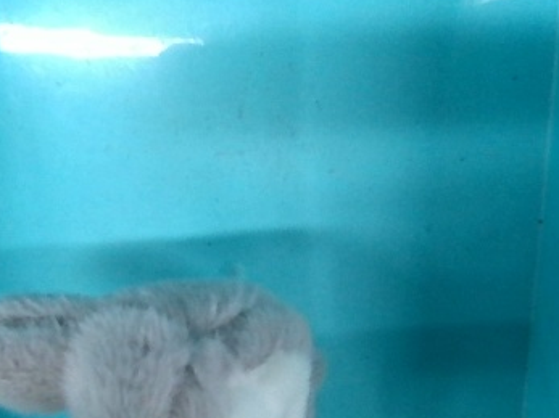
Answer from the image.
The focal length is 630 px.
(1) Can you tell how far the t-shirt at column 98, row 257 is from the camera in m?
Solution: Not visible.
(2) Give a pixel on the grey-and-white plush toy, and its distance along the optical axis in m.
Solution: column 163, row 389, 0.142m
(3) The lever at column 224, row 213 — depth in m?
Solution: Not in this picture.
